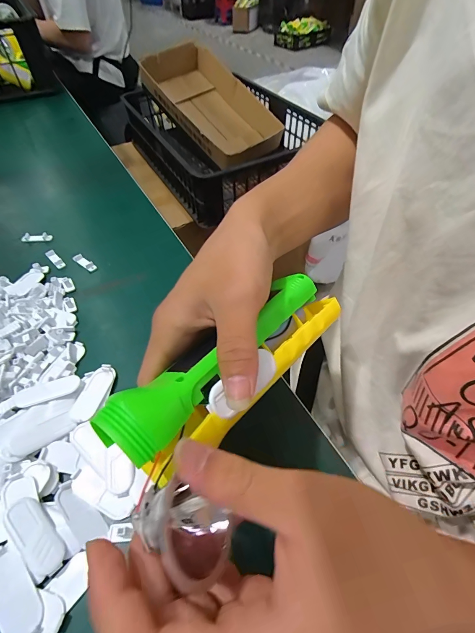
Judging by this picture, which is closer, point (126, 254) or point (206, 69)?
point (126, 254)

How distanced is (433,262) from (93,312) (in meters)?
0.30

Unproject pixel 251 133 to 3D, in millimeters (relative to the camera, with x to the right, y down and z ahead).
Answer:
(44, -574, 1004)

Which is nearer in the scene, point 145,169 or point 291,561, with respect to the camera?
point 291,561

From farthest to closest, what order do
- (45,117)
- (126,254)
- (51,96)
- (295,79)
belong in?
(295,79) → (51,96) → (45,117) → (126,254)

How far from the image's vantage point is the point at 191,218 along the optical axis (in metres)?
0.80

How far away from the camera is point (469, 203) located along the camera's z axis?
16.8cm

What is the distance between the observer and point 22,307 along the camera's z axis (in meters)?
0.32

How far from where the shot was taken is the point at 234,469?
0.12m

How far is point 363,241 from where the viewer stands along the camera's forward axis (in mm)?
252

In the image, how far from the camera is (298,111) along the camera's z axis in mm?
867

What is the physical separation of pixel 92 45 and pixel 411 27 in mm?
1426

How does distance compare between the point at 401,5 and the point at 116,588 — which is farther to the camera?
the point at 401,5

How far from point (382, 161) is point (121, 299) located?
27.0cm

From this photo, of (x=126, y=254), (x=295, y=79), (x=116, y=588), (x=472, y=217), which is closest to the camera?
(x=116, y=588)

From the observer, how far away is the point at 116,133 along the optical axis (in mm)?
1417

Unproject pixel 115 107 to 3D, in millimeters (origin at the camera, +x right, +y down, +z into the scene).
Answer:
(-519, -893, 1363)

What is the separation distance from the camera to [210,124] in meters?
1.00

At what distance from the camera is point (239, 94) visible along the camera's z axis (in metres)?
1.01

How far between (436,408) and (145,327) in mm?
256

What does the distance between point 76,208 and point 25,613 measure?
0.45 m

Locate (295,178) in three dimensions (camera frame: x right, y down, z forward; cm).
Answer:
(4.6, -11.0, 25.5)

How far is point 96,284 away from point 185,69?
3.184 feet
